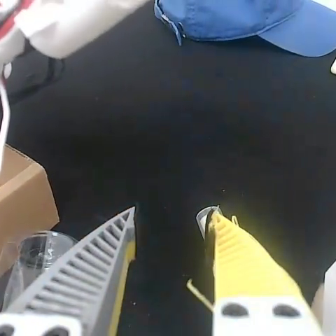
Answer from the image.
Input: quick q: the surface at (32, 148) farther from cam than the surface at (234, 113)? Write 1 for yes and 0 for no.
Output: 0
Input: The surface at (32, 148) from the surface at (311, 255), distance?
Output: 9.5 inches
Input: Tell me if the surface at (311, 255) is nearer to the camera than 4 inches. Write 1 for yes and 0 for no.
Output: 0
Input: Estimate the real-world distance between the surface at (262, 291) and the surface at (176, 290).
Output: 4.7 inches
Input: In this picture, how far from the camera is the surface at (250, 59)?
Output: 16.7 inches
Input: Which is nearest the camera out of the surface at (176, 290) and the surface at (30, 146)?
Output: the surface at (176, 290)
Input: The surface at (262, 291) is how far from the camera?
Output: 3.4 inches
